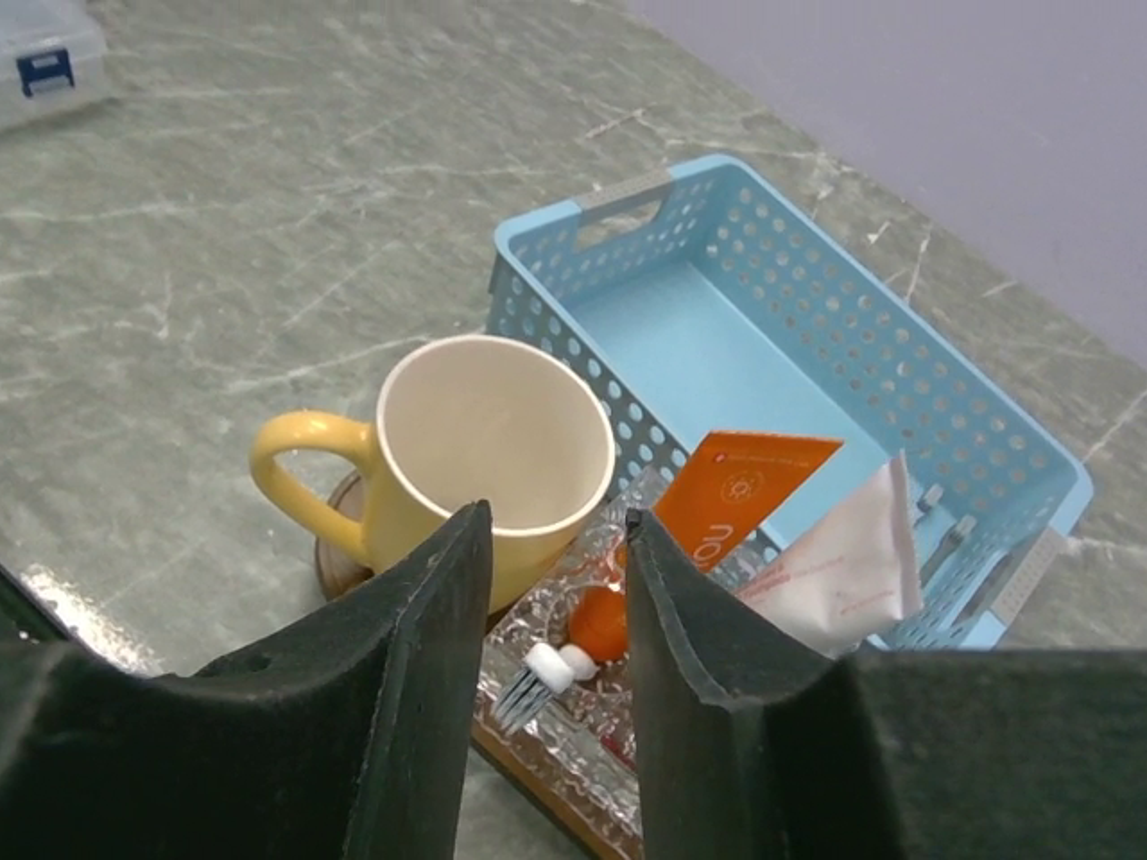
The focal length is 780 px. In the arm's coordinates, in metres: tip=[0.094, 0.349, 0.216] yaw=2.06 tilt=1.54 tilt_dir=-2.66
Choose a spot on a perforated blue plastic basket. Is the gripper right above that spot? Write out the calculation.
Perforated blue plastic basket: at (724, 326)
Where the gripper would land: (430, 784)
Offset right in the picture ≈ 0.161 m
Offset up in the picture ≈ 0.301 m
Picture right, in the arm's axes = (cos(yaw), sin(yaw)) = (cos(2.06), sin(2.06)) = (-0.470, 0.883)
Picture up, in the arm's axes = (-sin(yaw), cos(yaw)) = (-0.883, -0.470)
Move = offset right · picture right + offset up · picture up = 0.161 · (-0.470, 0.883) + 0.301 · (-0.883, -0.470) = (-0.341, 0.001) m
New position = tip + move = (0.094, 0.349) + (-0.341, 0.001) = (-0.247, 0.350) m
Length of the move = √((-0.341)² + 0.001²) = 0.341 m
Lined up (within 0.02 m)? 0.341 ≥ 0.02, so no
